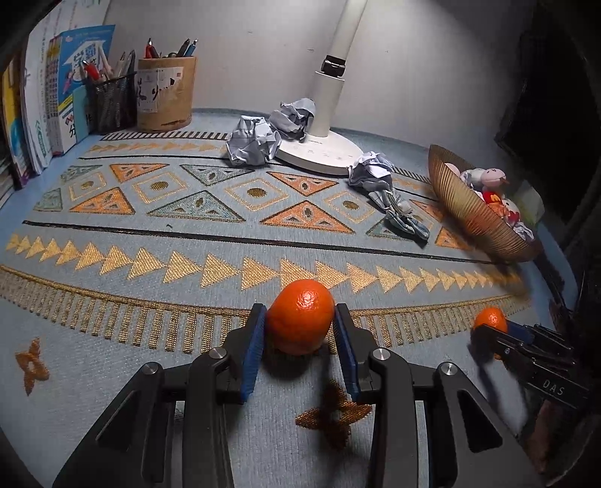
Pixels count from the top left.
Guess how far pixel (395, 361) is from the lens. Report lengths in metres.
0.069 metres, roughly.
How far away does pixel (434, 156) sit from the point where this was shot, in metres?
0.275 metres or so.
Tell me how far into the scene pixel (417, 134) sits, measured from the camera. Report lengths in metres.
0.408 metres from the camera.
From this vantage point, how far off is pixel (209, 219), in metres?
Roughly 0.180 metres.
